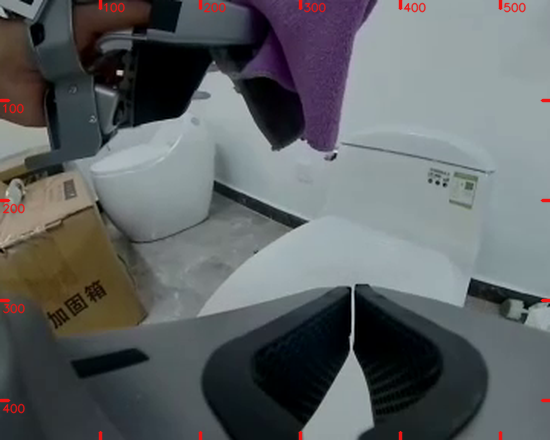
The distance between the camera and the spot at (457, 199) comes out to 36.5 centimeters.
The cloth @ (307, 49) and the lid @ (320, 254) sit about 36.4 centimeters from each other.
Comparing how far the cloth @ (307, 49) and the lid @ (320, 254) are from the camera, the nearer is the cloth.
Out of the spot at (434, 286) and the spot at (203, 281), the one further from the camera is the spot at (203, 281).
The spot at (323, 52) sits 9.4 centimeters from the camera.
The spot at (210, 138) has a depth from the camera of 124.7 centimeters.
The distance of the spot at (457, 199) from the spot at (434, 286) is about 19.6 centimeters.
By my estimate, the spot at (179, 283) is 100.2 centimeters from the camera.
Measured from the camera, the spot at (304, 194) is 111.8 centimeters away.
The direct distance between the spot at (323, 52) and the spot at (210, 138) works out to 126.5 centimeters.
